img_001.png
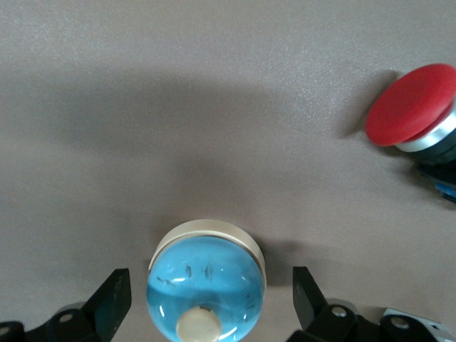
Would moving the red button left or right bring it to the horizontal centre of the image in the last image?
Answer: Left.
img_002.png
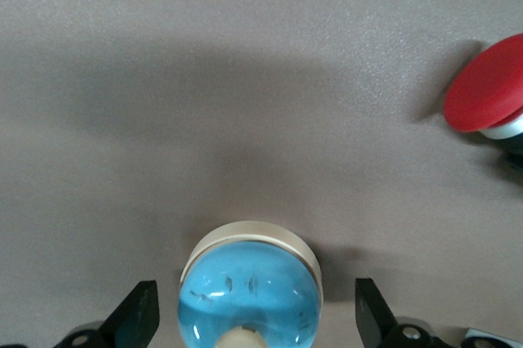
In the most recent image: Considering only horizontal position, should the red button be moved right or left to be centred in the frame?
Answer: Left.
